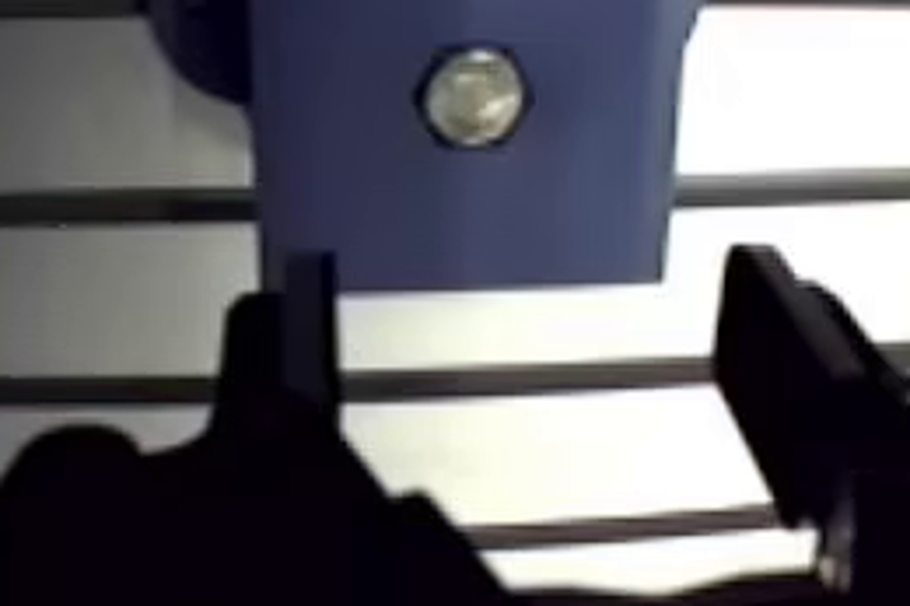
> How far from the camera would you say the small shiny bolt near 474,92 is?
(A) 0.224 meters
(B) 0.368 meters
A
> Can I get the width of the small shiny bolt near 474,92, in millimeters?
18 millimeters
